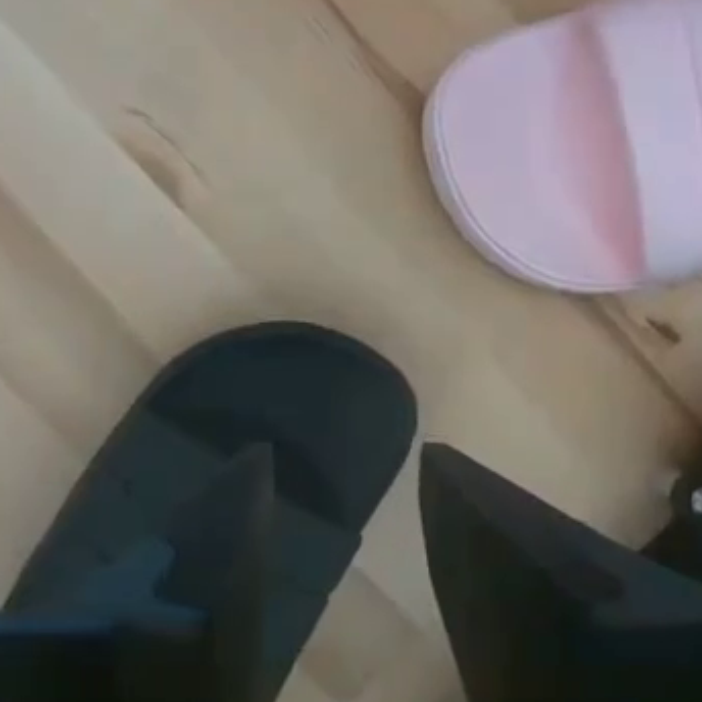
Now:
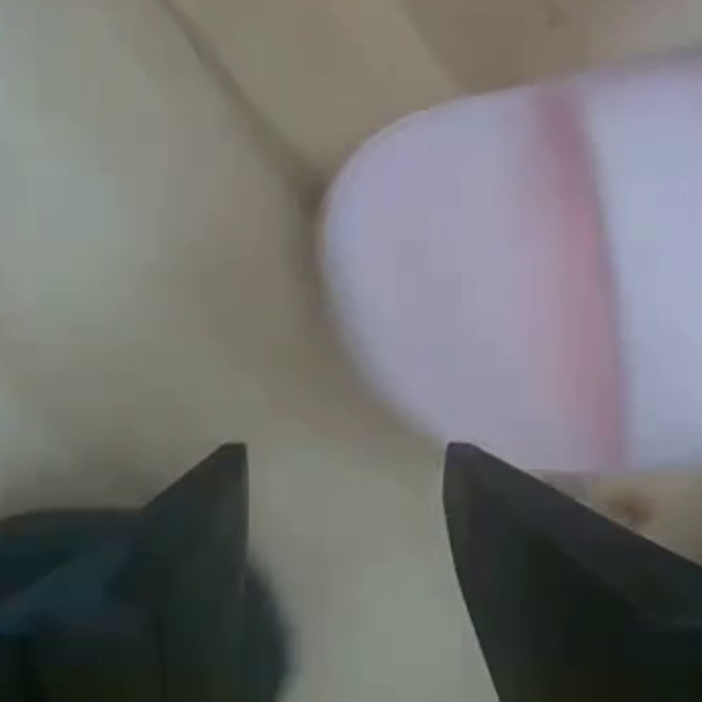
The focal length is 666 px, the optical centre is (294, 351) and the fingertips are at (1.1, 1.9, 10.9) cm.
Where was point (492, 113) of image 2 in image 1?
[539, 35]
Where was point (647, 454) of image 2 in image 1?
[658, 262]
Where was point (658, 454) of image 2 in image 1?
[665, 261]
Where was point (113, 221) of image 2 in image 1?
[283, 136]
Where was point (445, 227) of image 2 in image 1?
[510, 116]
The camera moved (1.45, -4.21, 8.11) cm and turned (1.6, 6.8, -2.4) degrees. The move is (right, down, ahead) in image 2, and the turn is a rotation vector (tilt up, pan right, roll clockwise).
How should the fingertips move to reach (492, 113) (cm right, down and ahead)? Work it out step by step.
In image 1: (539, 35)
Lens distortion: small
Without the rotation = (539, 35) rotated by (-1.6, -6.8, 2.4) degrees = (462, 77)
Disparity in y = 77 − 113 = -36 px
Pixels from centre = 77 − 351 = -274 px
Depth = (focal length × move down − pixels from centre × move ahead) ÷ disparity = (666 × (-4.21) − (-274) × 8.11) ÷ (-36) = (-2803.86 − (-2222.14)) ÷ (-36) = -581.72 ÷ (-36) = 16.2 cm
Right of the camera = (x − centre x) × depth ÷ focal length = (492 − 294) × 16.2 ÷ 666 = 4.8 cm
Down from the camera = (y − centre y) × depth ÷ focal length = (113 − 351) × 16.2 ÷ 666 = -5.8 cm
From the fingertips = (right, down, depth) − fingertips = (4.8, -5.8, 16.2) − (1.1, 1.9, 10.9) = (3.7, -7.7, 5.3) cm
Between the fingers? no
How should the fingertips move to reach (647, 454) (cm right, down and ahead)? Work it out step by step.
In image 1: (658, 262)
Lens distortion: small
Without the rotation = (658, 262) rotated by (-1.6, -6.8, 2.4) degrees = (563, 298)
Disparity in y = 298 − 454 = -156 px
Pixels from centre = 298 − 351 = -53 px
Depth = (focal length × move down − pixels from centre × move ahead) ÷ disparity = (666 × (-4.21) − (-53) × 8.11) ÷ (-156) = (-2803.86 − (-429.83)) ÷ (-156) = -2374.03 ÷ (-156) = 15.2 cm
Right of the camera = (x − centre x) × depth ÷ focal length = (647 − 294) × 15.2 ÷ 666 = 8.1 cm
Down from the camera = (y − centre y) × depth ÷ focal length = (454 − 351) × 15.2 ÷ 666 = 2.4 cm
From the fingertips = (right, down, depth) − fingertips = (8.1, 2.4, 15.2) − (1.1, 1.9, 10.9) = (7.0, 0.5, 4.3) cm
Between the fingers? no
